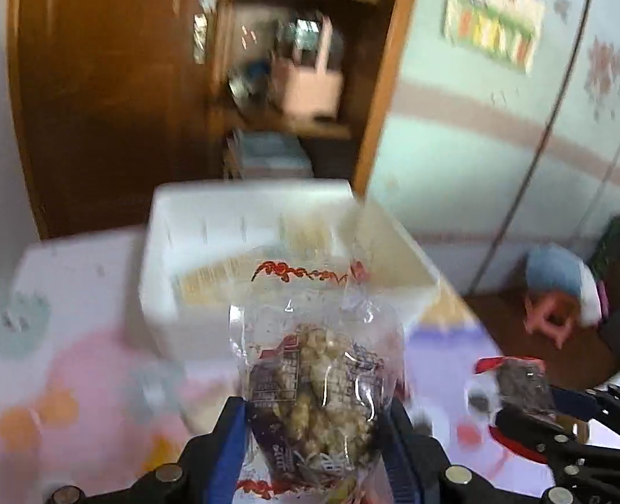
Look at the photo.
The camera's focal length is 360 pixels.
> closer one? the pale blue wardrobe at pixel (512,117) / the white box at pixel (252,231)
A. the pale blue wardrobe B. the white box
B
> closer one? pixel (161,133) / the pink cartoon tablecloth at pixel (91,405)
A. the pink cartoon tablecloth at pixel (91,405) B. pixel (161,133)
A
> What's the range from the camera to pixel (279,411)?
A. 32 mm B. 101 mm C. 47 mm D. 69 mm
B
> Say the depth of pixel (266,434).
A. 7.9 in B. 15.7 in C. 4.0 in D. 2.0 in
C
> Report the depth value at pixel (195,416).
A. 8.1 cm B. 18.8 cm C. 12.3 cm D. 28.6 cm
D
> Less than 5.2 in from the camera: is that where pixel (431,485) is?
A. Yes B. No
A
